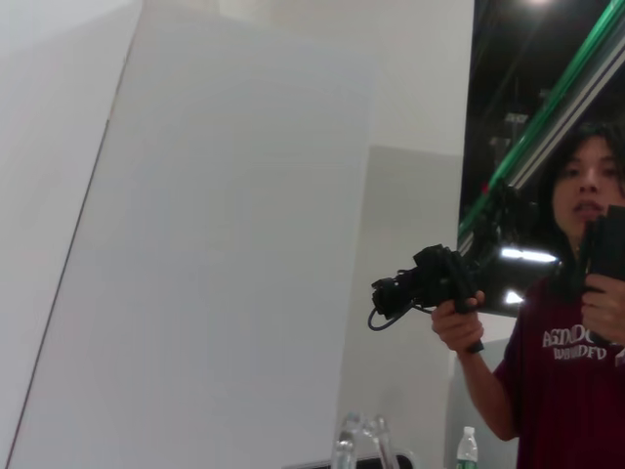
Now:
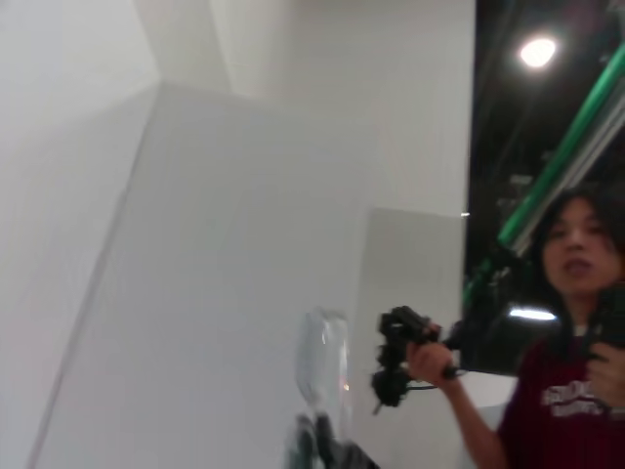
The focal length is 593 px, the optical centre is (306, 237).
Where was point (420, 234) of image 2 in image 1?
[416, 174]
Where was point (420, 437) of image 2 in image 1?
[412, 376]
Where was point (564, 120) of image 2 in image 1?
[563, 57]
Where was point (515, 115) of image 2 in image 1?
[512, 52]
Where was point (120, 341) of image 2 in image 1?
[109, 285]
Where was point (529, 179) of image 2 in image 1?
[525, 118]
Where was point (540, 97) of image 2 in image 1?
[539, 32]
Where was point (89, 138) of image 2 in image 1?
[68, 64]
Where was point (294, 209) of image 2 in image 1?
[292, 146]
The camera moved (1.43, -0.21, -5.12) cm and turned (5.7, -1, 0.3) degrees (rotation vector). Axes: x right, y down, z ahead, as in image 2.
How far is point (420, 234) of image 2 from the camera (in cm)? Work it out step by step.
Match in image 1: (416, 174)
Lens distortion: small
Corrected for the turn = (416, 174) rotated by (-5.7, 1, -0.3) degrees = (426, 233)
Disparity in x = 426 - 420 = 6 px, too small to triangulate
Depth by eye ~ 229.7 cm
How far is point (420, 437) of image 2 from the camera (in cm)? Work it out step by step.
Match in image 1: (412, 376)
Lens distortion: small
Corrected for the turn = (412, 376) rotated by (-5.7, 1, -0.3) degrees = (427, 440)
Disparity in x = 427 - 420 = 7 px, too small to triangulate
Depth by eye ~ 193.1 cm
